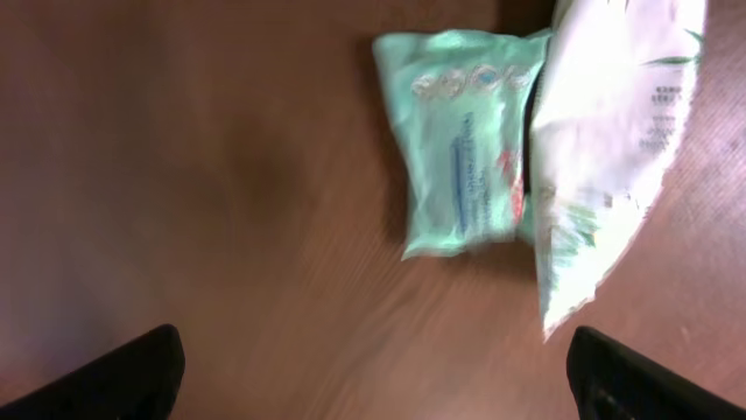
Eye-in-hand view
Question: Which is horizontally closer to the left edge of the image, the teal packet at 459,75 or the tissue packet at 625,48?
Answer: The teal packet

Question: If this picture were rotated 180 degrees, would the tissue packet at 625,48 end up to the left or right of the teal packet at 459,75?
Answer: Left

